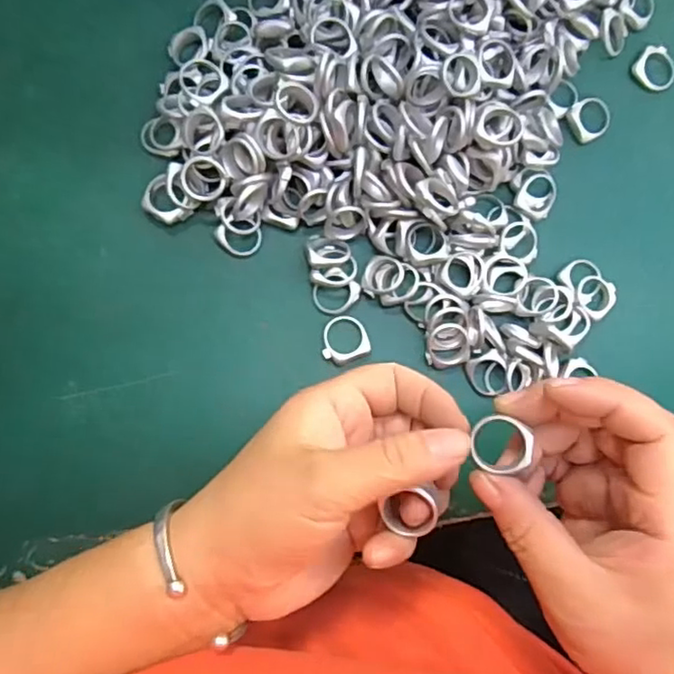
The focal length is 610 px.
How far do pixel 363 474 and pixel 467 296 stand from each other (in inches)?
4.91

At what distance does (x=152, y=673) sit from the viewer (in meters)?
0.219

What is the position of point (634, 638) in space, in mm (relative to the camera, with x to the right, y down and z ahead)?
(103, 104, 207)

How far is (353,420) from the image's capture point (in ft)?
0.801

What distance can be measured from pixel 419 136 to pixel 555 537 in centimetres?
18.3

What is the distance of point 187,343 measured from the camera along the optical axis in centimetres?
31.2

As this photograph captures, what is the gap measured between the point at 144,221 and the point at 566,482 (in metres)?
0.235

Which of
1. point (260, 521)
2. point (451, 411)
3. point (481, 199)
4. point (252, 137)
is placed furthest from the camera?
point (481, 199)

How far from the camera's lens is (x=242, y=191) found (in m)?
0.291

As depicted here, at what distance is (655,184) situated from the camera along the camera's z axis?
1.063ft

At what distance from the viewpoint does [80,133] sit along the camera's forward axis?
313 mm

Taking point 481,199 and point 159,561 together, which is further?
point 481,199

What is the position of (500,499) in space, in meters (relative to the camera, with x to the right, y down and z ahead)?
(0.062, 0.061, 0.229)

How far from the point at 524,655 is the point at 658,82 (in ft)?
1.002

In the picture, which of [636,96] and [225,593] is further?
[636,96]

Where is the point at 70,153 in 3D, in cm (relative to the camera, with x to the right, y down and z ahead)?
(-13.2, -9.2, 31.2)

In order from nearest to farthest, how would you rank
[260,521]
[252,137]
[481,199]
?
[260,521] → [252,137] → [481,199]

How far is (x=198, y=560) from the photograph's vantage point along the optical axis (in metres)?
0.216

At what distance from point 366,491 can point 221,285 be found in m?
0.148

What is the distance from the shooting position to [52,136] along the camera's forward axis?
0.313 metres

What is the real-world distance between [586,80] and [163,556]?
0.312 metres

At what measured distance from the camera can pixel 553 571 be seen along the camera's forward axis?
21.8cm

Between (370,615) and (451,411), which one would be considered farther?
(370,615)
